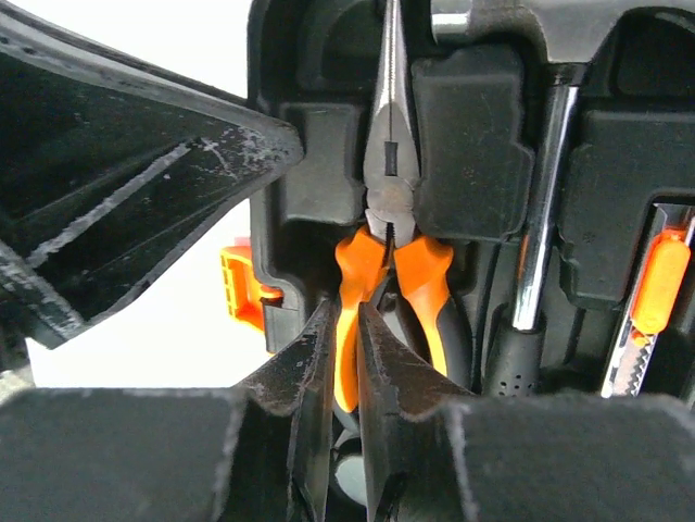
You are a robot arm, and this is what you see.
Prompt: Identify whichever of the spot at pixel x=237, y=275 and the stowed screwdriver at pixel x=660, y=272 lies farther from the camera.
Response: The spot at pixel x=237, y=275.

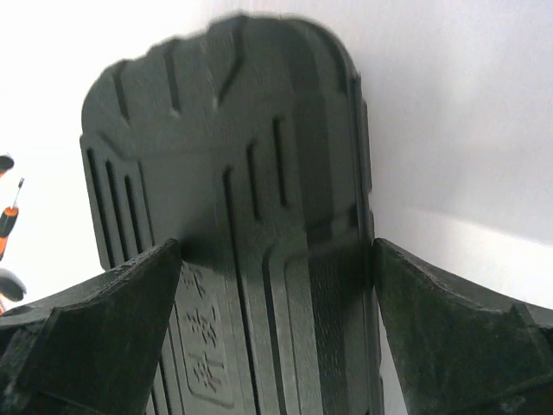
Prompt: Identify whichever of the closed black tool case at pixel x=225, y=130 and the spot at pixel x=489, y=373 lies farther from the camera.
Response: The closed black tool case at pixel x=225, y=130.

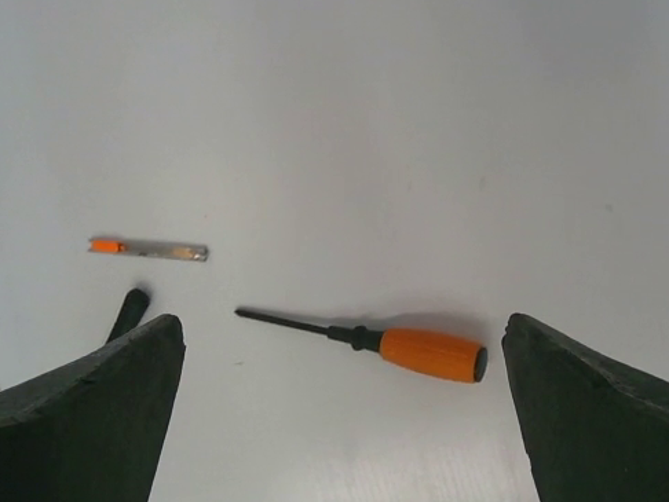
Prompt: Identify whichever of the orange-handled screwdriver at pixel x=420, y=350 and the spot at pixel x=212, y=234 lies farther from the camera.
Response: The spot at pixel x=212, y=234.

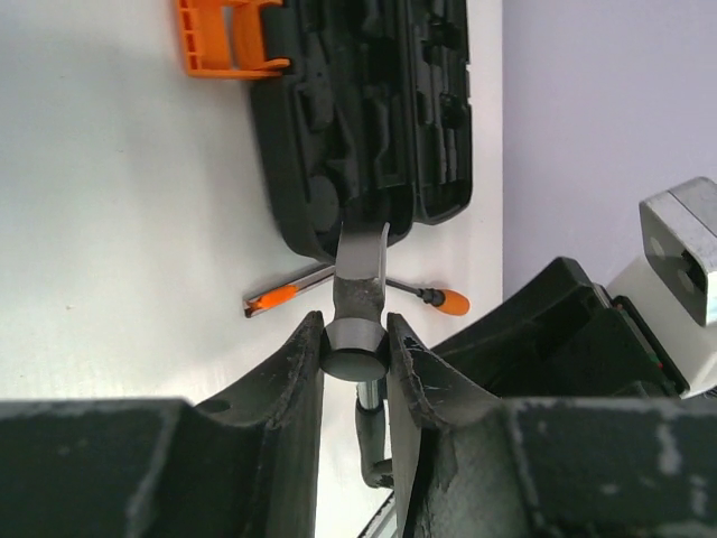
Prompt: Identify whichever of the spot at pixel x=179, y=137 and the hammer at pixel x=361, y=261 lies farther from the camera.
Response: The spot at pixel x=179, y=137.

